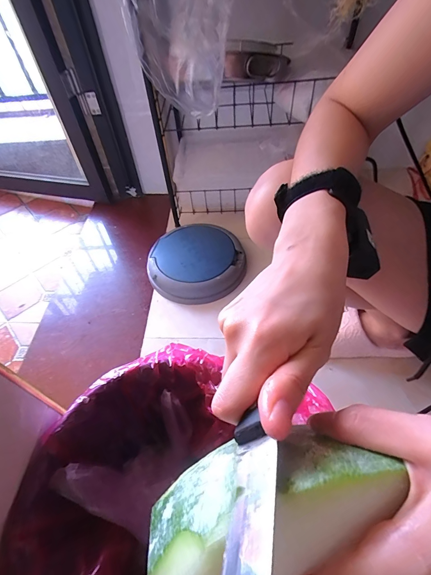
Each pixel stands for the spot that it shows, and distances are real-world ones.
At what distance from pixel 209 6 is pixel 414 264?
0.46 m

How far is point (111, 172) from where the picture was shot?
94.4 cm

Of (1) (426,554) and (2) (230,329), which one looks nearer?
(1) (426,554)

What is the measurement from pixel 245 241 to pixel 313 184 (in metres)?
0.56

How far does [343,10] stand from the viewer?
1.421 ft

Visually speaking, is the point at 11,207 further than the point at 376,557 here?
Yes

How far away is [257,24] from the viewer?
0.65m

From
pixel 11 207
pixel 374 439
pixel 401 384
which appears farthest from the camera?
pixel 11 207

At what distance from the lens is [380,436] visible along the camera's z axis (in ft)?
0.45

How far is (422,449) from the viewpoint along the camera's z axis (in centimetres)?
12.5

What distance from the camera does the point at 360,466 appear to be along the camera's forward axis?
132 millimetres

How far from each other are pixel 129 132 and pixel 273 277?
82.7 centimetres

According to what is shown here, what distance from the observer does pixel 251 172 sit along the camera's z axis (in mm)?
755

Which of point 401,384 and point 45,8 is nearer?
point 401,384

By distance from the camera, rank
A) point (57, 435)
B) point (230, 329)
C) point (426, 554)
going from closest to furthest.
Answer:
point (426, 554) → point (230, 329) → point (57, 435)

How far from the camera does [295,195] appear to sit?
25.8 cm

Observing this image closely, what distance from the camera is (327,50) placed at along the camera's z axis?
0.60 metres

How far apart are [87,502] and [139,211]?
0.81 meters

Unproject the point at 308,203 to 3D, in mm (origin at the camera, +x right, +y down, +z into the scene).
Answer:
(73, -66, 246)

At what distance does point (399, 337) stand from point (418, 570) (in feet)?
1.56

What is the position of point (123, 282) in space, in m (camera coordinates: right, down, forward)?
(-0.223, -0.012, 0.750)

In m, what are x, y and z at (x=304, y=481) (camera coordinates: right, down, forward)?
(0.036, 0.079, 0.126)

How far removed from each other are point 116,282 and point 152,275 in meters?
0.11
